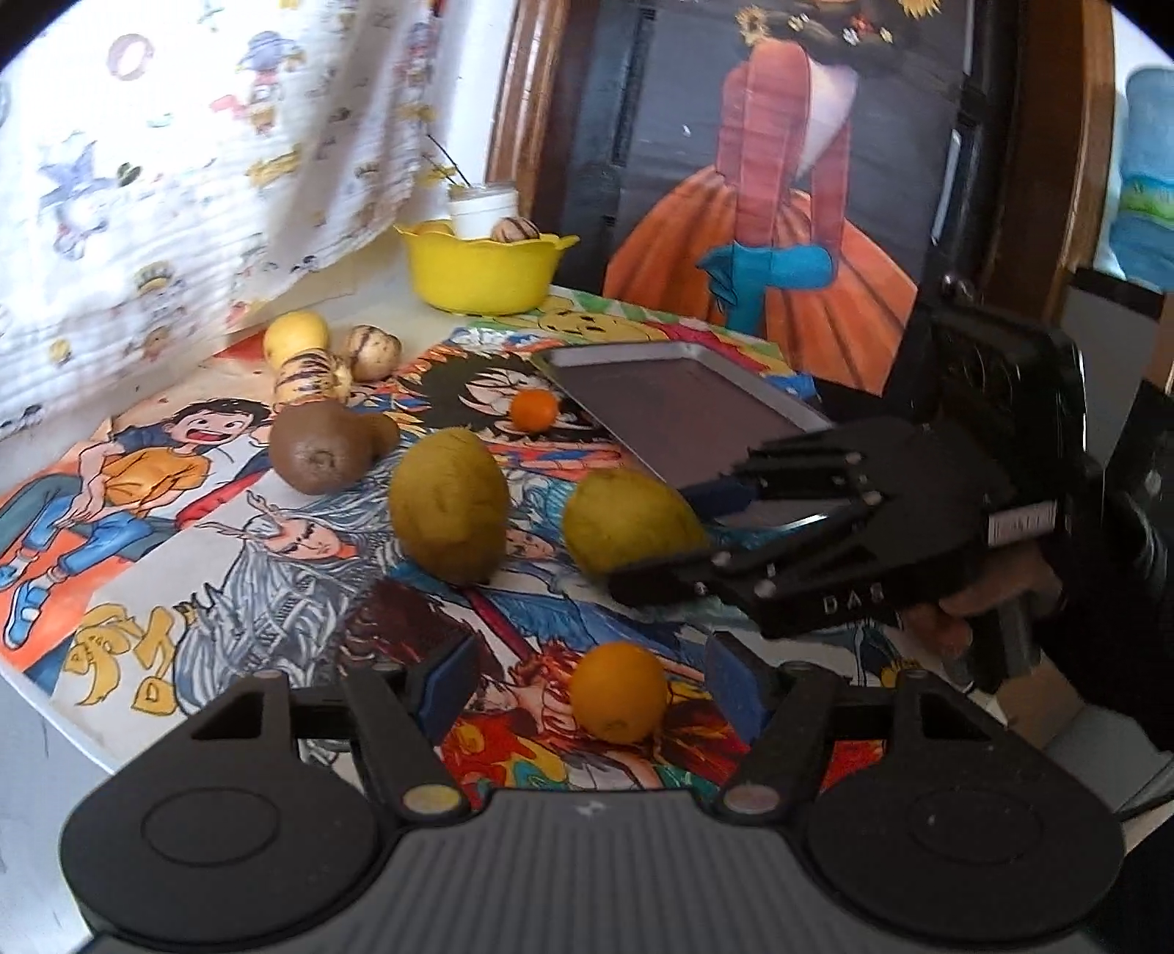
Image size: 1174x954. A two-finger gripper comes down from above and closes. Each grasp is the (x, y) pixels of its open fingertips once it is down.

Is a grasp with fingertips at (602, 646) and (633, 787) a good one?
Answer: Yes

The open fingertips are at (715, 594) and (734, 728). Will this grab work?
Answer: No

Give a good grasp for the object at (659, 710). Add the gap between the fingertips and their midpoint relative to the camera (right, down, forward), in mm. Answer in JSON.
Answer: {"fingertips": [[540, 685], [687, 733]], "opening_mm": 54, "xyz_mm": [7, 70, 180]}

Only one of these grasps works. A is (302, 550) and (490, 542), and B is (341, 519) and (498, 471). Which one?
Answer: B

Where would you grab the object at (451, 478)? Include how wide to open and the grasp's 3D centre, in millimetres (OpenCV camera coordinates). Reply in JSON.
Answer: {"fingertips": [[363, 514], [533, 522]], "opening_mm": 75, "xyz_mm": [-62, 4, 229]}

